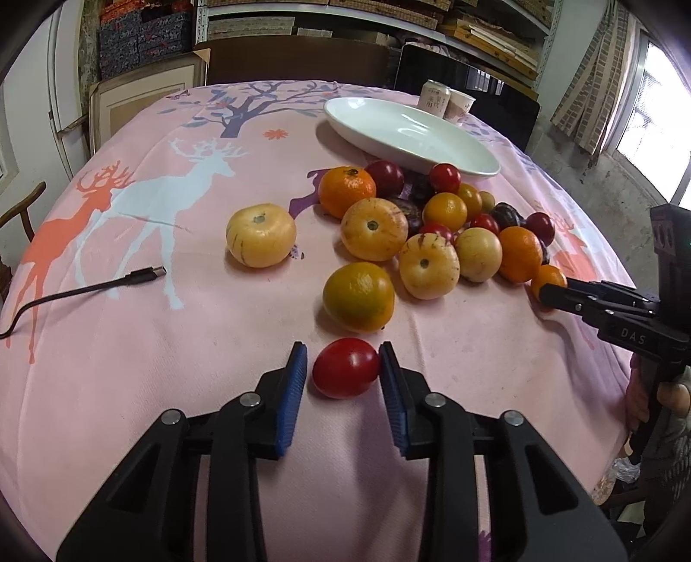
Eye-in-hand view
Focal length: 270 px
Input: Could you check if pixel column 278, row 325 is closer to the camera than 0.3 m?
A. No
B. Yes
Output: B
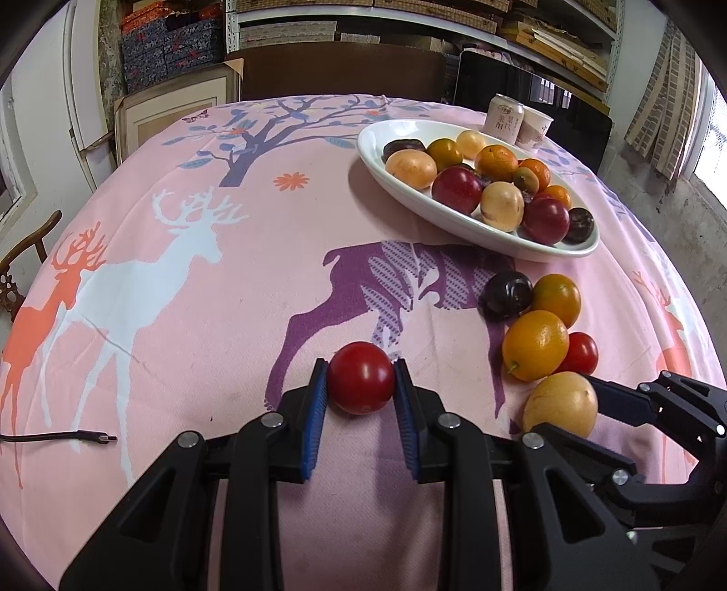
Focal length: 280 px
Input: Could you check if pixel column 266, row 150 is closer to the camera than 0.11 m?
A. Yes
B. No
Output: B
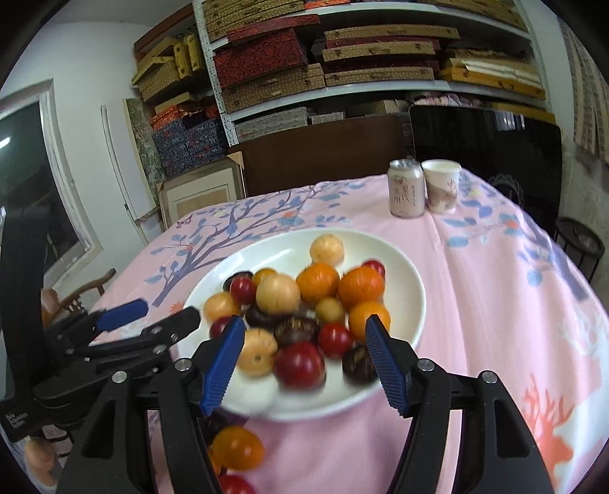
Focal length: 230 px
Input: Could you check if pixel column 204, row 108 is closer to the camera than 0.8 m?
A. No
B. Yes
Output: A
